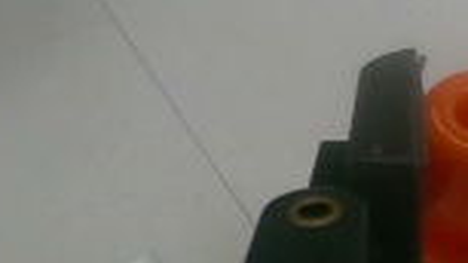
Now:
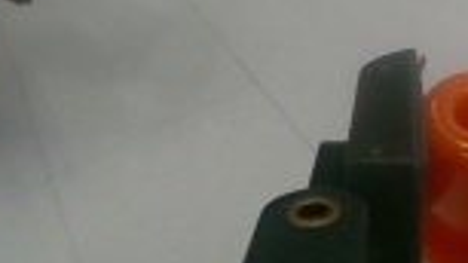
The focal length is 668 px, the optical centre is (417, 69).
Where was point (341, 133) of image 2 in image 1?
[213, 85]
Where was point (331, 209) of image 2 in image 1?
on the gripper
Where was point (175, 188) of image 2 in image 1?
out of view
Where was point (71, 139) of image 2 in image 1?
out of view
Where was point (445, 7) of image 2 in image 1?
out of view
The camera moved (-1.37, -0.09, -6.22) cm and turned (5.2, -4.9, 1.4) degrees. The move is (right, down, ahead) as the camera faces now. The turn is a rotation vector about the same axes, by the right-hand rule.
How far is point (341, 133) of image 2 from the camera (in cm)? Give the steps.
Match in image 1: (213, 85)
Lens distortion: small
Without the rotation = (213, 85) rotated by (-5.2, 4.9, -1.4) degrees = (274, 149)
Disparity in x = 274 - 341 = -67 px
Pixels from centre = 274 - 417 = -143 px
Depth = (focal length * move right - pixels from centre * move ahead) / disparity = (668 * (-1.37) - (-143) * (-6.22)) / (-67) = (-915.16 - 889.46) / (-67) = -1804.62 / (-67) = 26.9 cm
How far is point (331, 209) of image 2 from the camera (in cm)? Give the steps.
Match in image 1: it moves with the camera, so can't triangulate
Estimated depth ~ 7.0 cm
